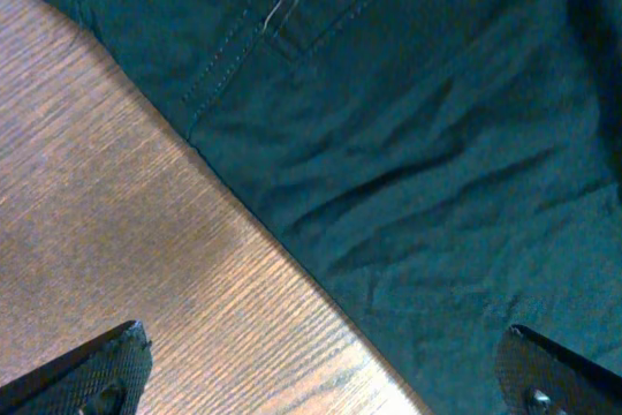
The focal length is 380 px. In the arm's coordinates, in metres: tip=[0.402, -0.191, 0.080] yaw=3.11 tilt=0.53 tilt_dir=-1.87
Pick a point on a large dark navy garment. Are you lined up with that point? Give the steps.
Large dark navy garment: at (447, 140)
Going straight down, the gripper lands at: (294, 291)
Error right in the image ~ 0.083 m
Error up in the image ~ 0.082 m
Image right, in the arm's axes = (cos(yaw), sin(yaw)) = (cos(3.11), sin(3.11)) = (-1.000, 0.032)
Image up, in the arm's axes = (-sin(yaw), cos(yaw)) = (-0.032, -1.000)
Move = error right * image right + error up * image up = 0.083 * (-1.000, 0.032) + 0.082 * (-0.032, -1.000) = (-0.086, -0.079) m
New position = tip + move = (0.402, -0.191) + (-0.086, -0.079) = (0.316, -0.270) m
Distance to move = sqrt((-0.086)**2 + (-0.079)**2) = 0.117 m
Lined up (within 0.02 m)? 0.117 >= 0.02, so no
